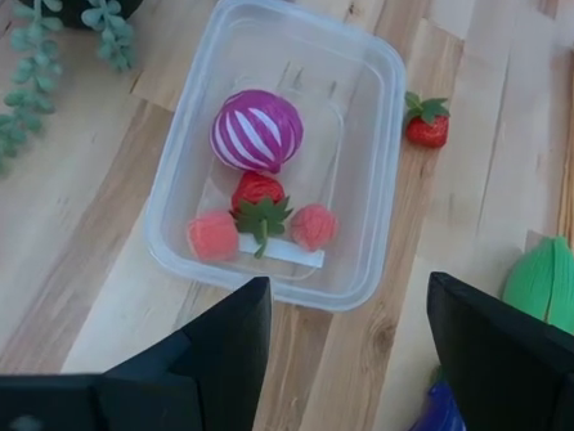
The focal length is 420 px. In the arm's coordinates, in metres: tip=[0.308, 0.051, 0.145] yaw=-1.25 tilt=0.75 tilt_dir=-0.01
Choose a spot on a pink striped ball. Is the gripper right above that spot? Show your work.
Pink striped ball: at (256, 130)
Spot straight below the gripper: (253, 337)
Gap right in the picture ~ -0.012 m
Gap up in the picture ~ 0.103 m
Picture right, in the arm's axes = (cos(yaw), sin(yaw)) = (cos(-1.25), sin(-1.25)) = (0.315, -0.949)
Picture up, in the arm's axes = (-sin(yaw), cos(yaw)) = (0.949, 0.315)
Move = gap right * picture right + gap up * picture up = -0.012 * (0.315, -0.949) + 0.103 * (0.949, 0.315) = (0.094, 0.044) m
New position = tip + move = (0.308, 0.051) + (0.094, 0.044) = (0.402, 0.095) m
Distance to move = sqrt(0.094**2 + 0.044**2) = 0.104 m
Lined up (within 0.02 m)? 0.104 >= 0.02, so no
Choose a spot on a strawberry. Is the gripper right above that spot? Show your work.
Strawberry: at (259, 194)
Spot straight below the gripper: (253, 337)
Gap right in the picture ~ -0.006 m
Gap up in the picture ~ 0.075 m
Picture right, in the arm's axes = (cos(yaw), sin(yaw)) = (cos(-1.25), sin(-1.25)) = (0.315, -0.949)
Picture up, in the arm's axes = (-sin(yaw), cos(yaw)) = (0.949, 0.315)
Move = gap right * picture right + gap up * picture up = -0.006 * (0.315, -0.949) + 0.075 * (0.949, 0.315) = (0.069, 0.029) m
New position = tip + move = (0.308, 0.051) + (0.069, 0.029) = (0.377, 0.080) m
Distance to move = sqrt(0.069**2 + 0.029**2) = 0.075 m
Lined up (within 0.02 m)? 0.075 >= 0.02, so no
